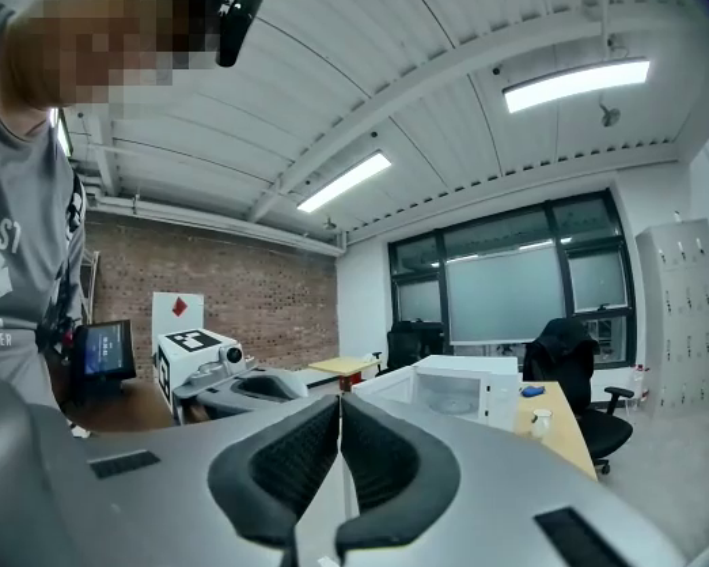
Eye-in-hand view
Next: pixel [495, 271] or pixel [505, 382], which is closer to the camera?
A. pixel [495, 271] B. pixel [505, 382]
B
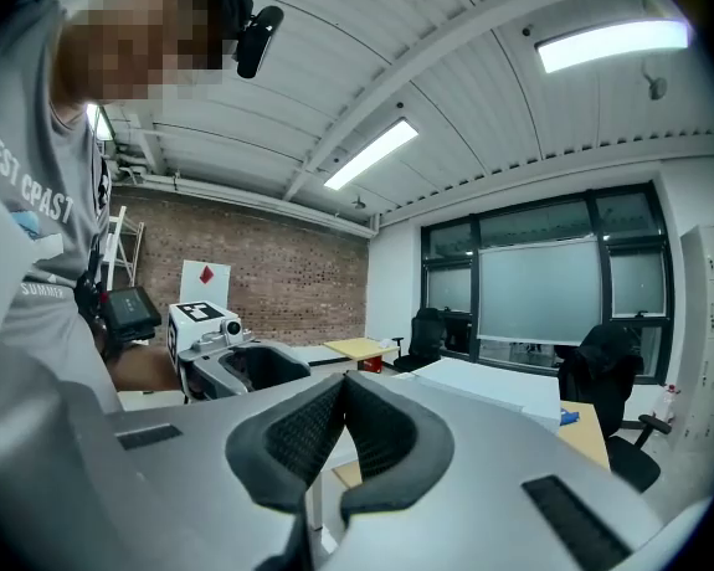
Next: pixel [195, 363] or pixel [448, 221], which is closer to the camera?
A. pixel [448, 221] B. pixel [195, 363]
B
